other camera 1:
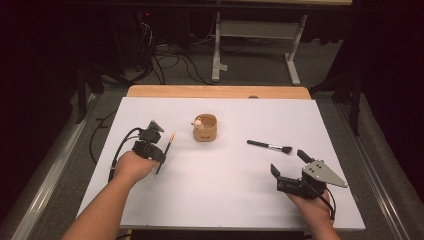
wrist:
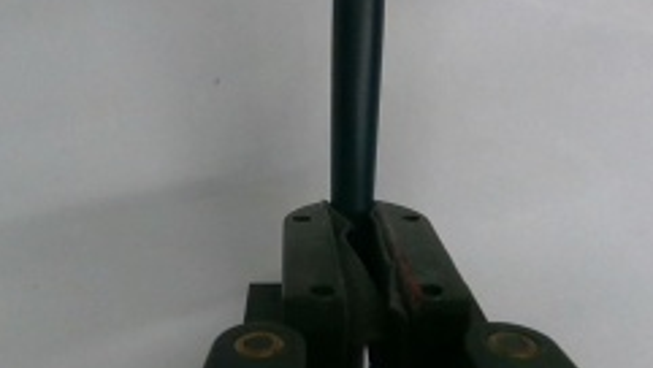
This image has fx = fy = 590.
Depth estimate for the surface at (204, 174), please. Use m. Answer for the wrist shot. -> about 0.123 m
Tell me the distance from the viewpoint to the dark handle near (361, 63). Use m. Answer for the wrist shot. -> about 0.079 m
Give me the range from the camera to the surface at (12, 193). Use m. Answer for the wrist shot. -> about 0.114 m
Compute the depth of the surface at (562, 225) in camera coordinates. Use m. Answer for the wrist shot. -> about 0.138 m
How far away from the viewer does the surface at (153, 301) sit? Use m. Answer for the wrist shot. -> about 0.119 m
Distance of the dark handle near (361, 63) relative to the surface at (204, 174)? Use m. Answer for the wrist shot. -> about 0.055 m
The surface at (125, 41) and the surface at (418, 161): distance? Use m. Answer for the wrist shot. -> about 0.067 m
